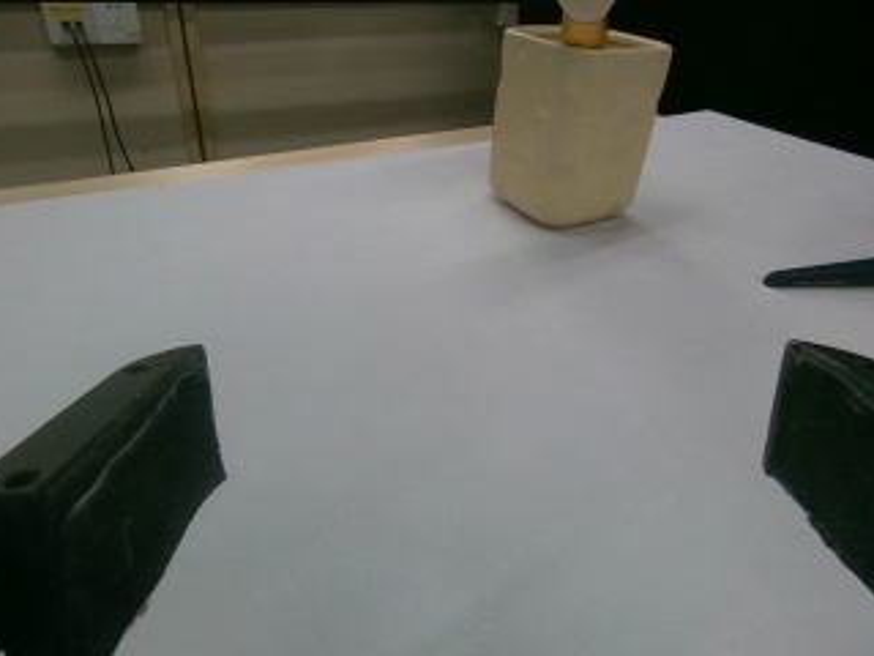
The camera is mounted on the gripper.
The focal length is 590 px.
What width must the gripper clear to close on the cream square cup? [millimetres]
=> 97
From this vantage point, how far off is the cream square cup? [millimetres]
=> 329
